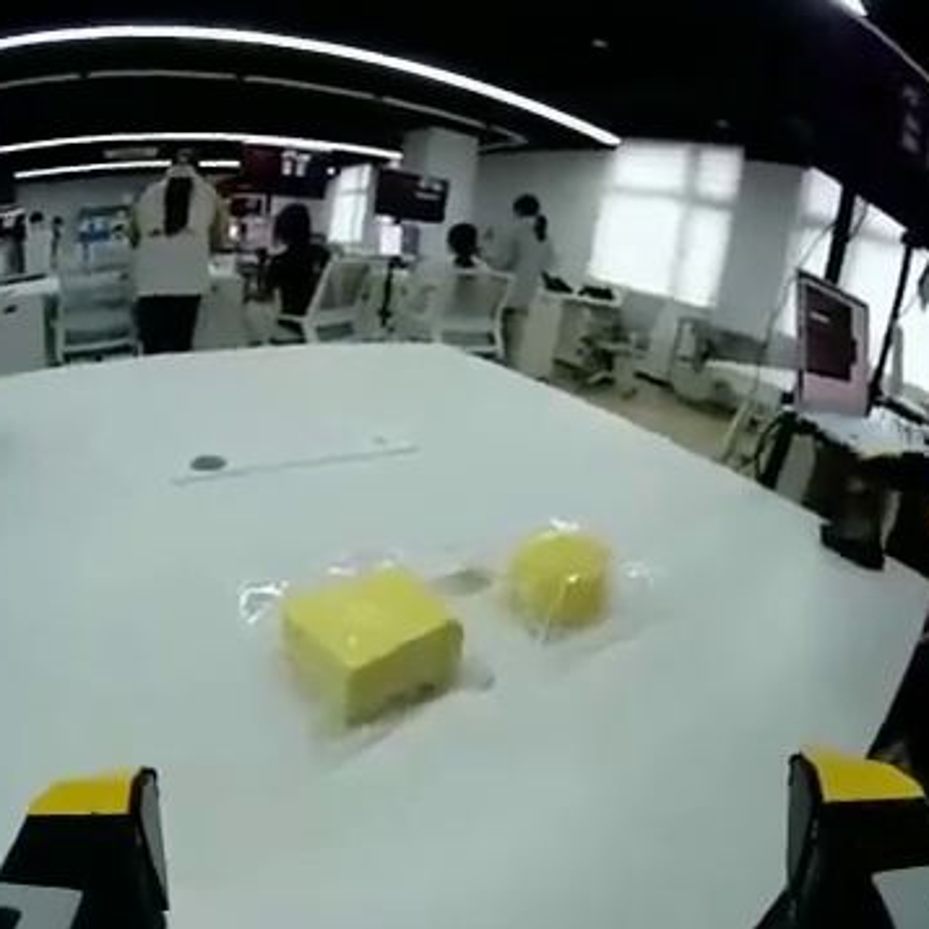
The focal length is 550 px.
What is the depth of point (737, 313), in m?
4.303
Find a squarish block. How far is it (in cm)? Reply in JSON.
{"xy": [373, 641], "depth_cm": 29.0}
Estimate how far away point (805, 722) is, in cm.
32.4
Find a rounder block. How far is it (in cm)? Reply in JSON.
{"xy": [560, 581], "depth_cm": 38.8}
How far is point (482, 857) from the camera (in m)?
0.222
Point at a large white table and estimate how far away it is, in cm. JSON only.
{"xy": [24, 672], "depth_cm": 24.6}
